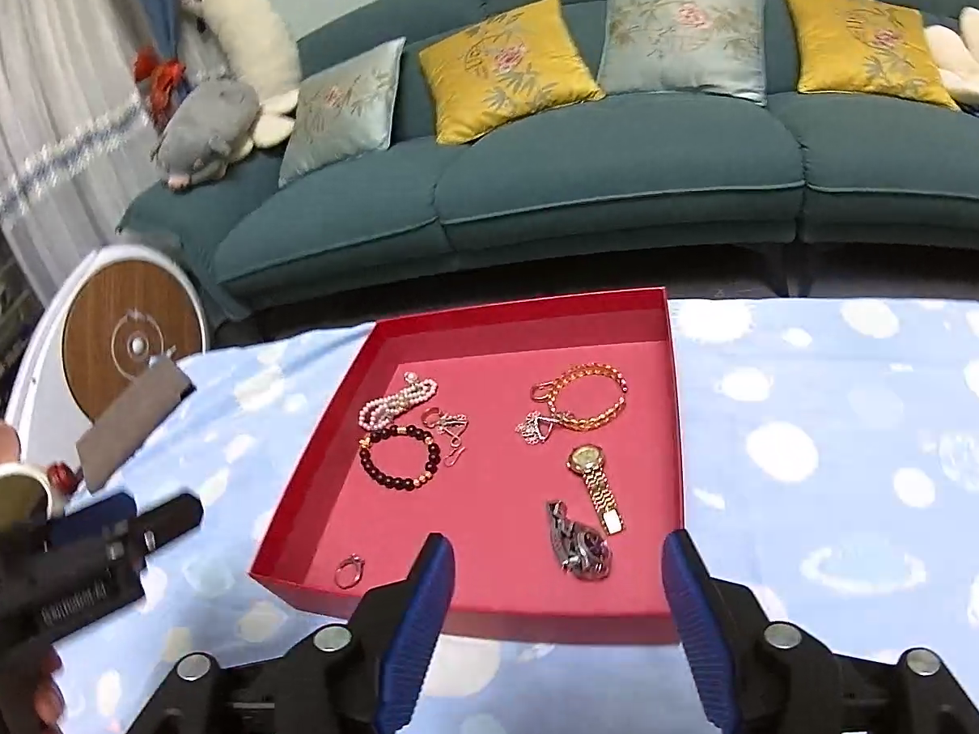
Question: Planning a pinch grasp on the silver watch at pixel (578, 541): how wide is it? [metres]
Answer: about 0.03 m

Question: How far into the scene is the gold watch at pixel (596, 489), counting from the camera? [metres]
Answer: about 0.29 m

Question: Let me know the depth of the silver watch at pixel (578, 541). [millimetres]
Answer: about 255 mm

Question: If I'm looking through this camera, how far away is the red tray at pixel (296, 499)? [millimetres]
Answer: about 290 mm

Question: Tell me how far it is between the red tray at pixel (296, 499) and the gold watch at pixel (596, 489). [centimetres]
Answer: about 19 cm

